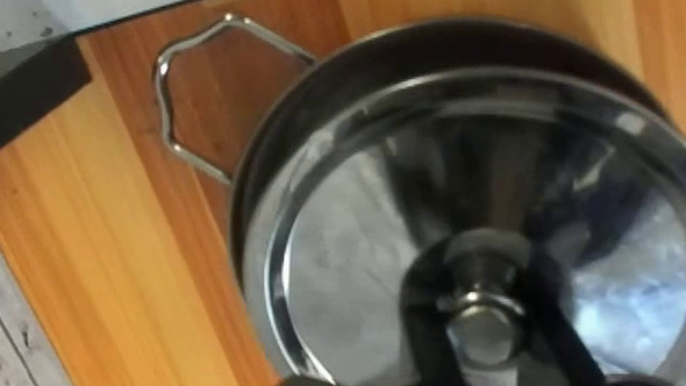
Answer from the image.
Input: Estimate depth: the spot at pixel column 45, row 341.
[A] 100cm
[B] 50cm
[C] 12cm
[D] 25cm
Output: D
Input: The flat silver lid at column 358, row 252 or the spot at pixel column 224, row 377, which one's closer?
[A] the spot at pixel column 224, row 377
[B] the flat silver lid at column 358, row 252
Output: B
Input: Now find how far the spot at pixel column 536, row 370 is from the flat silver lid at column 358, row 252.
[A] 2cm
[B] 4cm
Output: B
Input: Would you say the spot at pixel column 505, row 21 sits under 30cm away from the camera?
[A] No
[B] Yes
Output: B
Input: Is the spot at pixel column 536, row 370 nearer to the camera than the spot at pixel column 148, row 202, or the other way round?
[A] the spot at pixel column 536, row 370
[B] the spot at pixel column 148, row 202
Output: A
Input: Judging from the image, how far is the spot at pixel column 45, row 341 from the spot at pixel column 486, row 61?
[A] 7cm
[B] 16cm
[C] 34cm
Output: B
